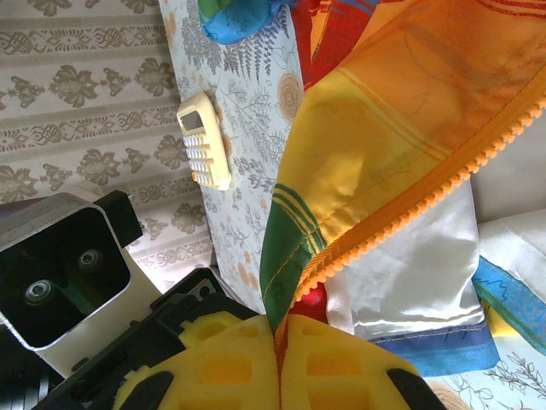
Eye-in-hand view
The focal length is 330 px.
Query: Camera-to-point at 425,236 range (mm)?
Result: ~160 mm
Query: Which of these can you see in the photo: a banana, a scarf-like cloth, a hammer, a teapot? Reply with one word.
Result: Cloth
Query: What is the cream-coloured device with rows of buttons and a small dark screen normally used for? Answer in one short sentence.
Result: It looks like a calculator, which is used for doing arithmetic.
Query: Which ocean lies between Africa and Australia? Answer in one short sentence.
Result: The Indian Ocean lies between Africa and Australia.
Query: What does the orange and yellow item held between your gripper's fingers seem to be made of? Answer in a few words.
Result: Thin, silky fabric
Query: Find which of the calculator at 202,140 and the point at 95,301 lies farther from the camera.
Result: The calculator at 202,140
